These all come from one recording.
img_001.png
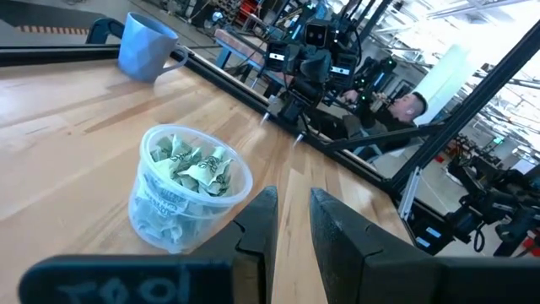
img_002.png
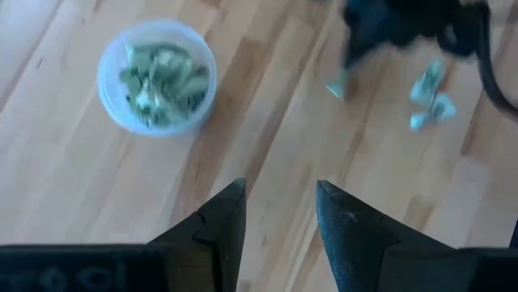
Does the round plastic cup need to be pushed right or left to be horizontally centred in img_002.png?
Right.
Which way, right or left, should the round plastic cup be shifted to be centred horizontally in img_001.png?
Right.
